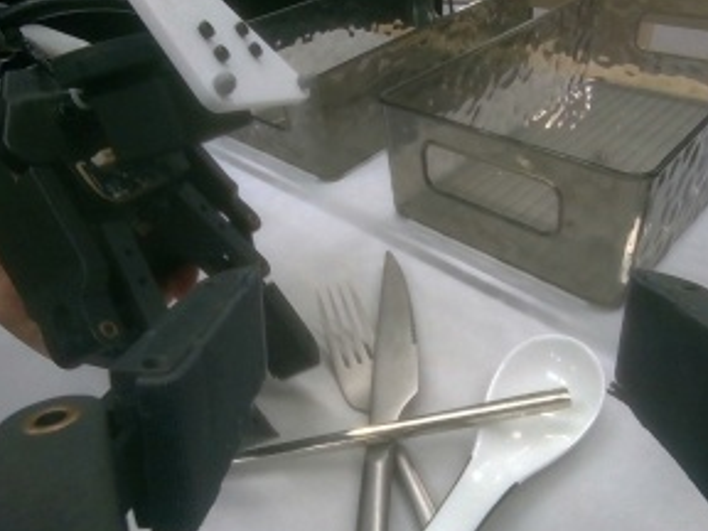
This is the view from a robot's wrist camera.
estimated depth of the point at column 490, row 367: 9.3 inches
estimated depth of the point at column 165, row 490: 2.7 inches
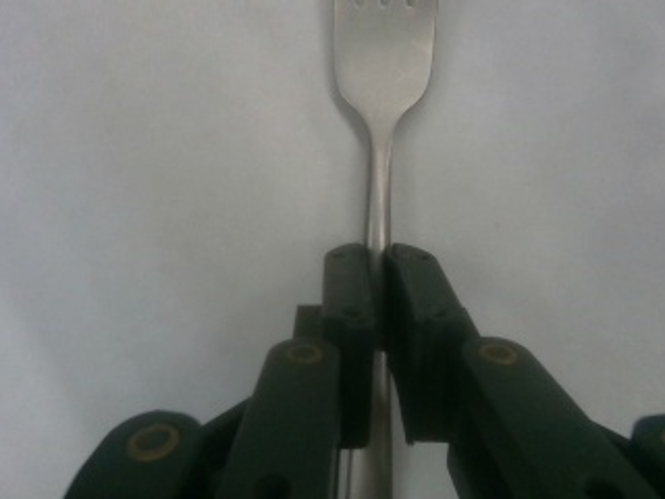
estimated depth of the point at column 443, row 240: 4.4 inches
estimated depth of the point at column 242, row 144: 4.5 inches
